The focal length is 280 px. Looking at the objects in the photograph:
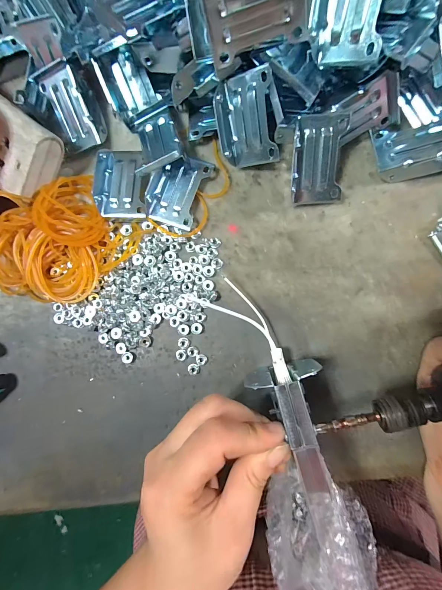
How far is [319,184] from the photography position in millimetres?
205

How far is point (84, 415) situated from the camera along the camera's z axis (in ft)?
0.743

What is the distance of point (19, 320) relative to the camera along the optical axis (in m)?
0.236

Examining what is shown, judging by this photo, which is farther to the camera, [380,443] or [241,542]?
[380,443]

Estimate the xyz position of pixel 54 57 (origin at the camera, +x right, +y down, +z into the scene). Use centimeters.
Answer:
(-12.7, -18.1, 21.2)

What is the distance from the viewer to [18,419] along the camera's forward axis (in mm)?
231

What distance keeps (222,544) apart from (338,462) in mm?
108

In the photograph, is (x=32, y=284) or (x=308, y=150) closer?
(x=308, y=150)

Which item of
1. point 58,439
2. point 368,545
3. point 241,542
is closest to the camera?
point 241,542

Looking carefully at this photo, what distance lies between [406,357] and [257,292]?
0.391 feet

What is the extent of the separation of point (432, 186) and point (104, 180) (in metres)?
0.255

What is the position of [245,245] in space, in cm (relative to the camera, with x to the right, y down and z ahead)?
(2.0, -4.0, 22.3)

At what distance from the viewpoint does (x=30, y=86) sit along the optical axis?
224 millimetres

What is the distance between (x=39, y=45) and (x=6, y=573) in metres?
1.509

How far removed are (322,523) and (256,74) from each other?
27.3 cm

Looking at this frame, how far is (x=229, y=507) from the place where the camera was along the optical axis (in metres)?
0.147

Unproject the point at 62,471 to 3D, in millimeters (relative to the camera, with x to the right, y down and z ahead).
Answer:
(-129, 144, 227)

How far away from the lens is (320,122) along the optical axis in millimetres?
190

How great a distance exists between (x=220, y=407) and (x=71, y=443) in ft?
0.488

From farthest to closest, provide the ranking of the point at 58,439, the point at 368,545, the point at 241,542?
the point at 58,439
the point at 368,545
the point at 241,542

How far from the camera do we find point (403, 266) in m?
0.209

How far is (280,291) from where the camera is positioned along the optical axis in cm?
21.7

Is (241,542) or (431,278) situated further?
(431,278)
